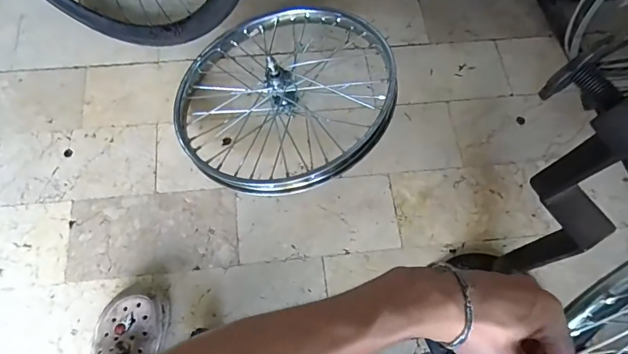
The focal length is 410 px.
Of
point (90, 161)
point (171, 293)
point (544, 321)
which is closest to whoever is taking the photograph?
point (544, 321)

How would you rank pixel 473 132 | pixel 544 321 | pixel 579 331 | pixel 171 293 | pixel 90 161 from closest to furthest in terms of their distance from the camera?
pixel 544 321 < pixel 579 331 < pixel 171 293 < pixel 90 161 < pixel 473 132

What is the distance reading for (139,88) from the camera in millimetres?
839

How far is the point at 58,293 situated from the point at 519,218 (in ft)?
2.73

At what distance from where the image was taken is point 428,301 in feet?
0.87

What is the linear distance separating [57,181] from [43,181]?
2.6cm

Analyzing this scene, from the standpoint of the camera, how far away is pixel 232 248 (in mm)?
735

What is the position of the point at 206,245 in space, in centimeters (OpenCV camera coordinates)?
(-19.4, 12.5, 73.5)

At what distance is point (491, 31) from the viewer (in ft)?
3.16

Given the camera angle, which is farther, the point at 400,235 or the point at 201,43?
the point at 201,43

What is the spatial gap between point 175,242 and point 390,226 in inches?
15.51

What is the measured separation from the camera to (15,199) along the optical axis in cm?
73.7

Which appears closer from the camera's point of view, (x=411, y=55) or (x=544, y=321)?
(x=544, y=321)

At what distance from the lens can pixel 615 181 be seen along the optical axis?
0.82 metres

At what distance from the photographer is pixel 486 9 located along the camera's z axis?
0.99m

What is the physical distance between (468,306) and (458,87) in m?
0.71

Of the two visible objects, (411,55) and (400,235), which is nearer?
(400,235)

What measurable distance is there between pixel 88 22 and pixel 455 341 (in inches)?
37.33

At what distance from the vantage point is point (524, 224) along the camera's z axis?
0.77 metres

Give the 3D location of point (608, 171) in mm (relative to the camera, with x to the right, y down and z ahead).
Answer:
(576, -10, 825)

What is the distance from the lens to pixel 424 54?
0.90 metres

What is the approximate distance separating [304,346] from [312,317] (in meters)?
0.02

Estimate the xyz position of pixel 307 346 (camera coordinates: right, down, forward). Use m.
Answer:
(-0.004, 0.096, 0.230)
